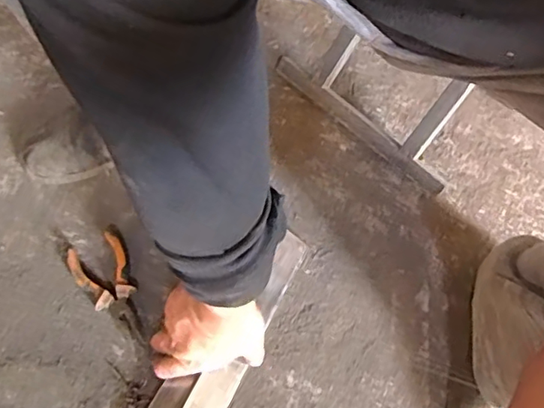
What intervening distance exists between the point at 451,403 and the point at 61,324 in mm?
479

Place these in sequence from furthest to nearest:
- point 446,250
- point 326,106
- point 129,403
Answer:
1. point 326,106
2. point 446,250
3. point 129,403

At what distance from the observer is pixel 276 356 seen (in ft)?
2.203

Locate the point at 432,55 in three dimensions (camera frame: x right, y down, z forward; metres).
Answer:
(0.122, -0.113, 0.417)

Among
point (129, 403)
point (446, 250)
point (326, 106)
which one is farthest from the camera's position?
point (326, 106)

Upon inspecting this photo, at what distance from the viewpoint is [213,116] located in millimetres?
327

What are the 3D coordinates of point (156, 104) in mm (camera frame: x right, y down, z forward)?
(-63, -54, 297)

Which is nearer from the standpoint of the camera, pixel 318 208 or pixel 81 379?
pixel 81 379

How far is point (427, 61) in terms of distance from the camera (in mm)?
426

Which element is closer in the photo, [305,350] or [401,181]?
[305,350]

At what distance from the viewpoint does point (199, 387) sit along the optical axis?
61.5 centimetres

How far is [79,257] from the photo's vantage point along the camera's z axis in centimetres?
71.3

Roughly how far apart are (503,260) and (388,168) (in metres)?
0.241

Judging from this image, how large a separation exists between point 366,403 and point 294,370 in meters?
0.093

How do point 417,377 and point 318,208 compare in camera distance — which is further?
point 318,208

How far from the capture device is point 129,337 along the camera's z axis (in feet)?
2.182

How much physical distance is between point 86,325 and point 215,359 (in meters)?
0.185

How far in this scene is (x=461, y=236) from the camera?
76.5 centimetres

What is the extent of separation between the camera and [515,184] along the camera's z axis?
2.659ft

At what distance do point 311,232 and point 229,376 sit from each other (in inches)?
8.91

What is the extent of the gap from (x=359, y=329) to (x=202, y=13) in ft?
1.713

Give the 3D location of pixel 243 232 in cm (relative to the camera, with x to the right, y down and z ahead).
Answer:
(-2.3, 2.3, 44.1)

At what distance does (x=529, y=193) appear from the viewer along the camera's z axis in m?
0.806
